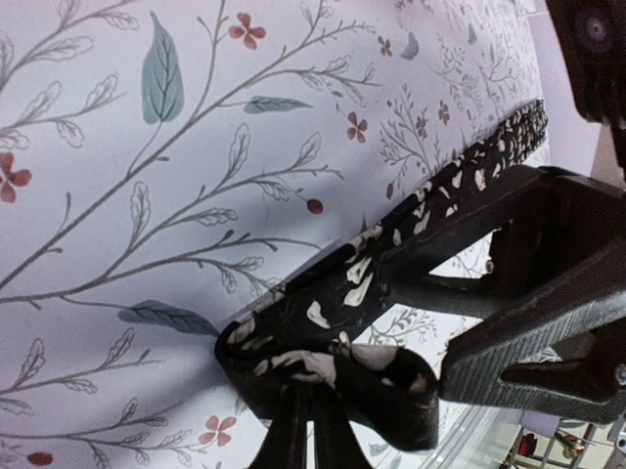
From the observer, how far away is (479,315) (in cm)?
12.6

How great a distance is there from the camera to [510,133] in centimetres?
27.6

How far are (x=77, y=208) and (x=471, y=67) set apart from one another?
0.285m

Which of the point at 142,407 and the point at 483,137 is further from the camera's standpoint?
the point at 483,137

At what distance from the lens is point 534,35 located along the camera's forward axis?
531 millimetres

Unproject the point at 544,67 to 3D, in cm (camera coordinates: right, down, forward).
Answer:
(50.7, -35.1, 54.1)

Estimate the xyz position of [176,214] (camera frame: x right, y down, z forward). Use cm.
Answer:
(-3.8, -0.4, 9.0)

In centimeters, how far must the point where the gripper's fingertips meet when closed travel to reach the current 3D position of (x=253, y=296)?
3.8

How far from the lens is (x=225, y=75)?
9.6 centimetres

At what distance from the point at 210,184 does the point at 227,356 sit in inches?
2.08

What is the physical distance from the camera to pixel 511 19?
36.9cm

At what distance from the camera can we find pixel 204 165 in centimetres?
9.5

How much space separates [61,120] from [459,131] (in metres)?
0.228

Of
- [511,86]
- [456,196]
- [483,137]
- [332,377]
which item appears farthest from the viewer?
[511,86]

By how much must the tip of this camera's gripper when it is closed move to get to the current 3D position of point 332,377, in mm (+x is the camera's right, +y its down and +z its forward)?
(6, -12, -9)

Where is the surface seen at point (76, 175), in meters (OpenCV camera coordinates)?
(-0.059, -0.014, 0.070)

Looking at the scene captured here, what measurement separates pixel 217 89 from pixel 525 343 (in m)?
0.108

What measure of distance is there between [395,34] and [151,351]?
184 mm

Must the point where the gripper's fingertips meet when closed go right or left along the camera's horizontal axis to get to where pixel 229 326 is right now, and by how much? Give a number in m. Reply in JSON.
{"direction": "left", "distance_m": 0.026}

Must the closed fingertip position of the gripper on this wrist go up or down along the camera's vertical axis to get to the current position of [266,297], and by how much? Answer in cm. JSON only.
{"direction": "up", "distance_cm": 2.8}

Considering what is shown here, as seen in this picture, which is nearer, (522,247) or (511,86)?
(522,247)

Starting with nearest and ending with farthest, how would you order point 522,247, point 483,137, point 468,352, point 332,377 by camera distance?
point 468,352 → point 332,377 → point 522,247 → point 483,137

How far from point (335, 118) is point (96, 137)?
90 millimetres

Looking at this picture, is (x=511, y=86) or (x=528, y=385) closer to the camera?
(x=528, y=385)

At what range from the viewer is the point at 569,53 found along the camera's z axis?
8.2 centimetres

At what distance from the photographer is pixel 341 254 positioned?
0.130 m

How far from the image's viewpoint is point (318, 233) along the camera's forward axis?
0.127 metres
